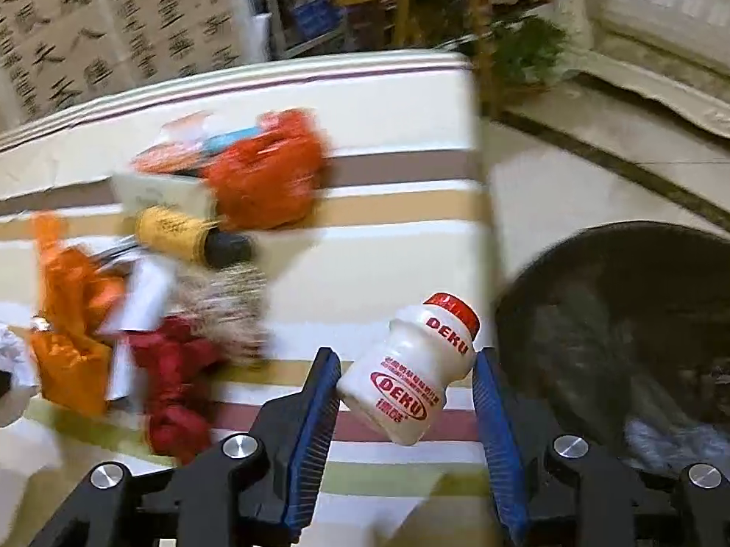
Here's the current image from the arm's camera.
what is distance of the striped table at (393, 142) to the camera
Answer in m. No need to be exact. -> Approximately 0.28m.
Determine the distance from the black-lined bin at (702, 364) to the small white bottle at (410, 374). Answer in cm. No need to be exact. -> I get 33cm.
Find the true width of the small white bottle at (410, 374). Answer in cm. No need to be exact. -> Looks like 2cm.
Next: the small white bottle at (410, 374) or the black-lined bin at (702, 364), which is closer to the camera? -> The small white bottle is closest.
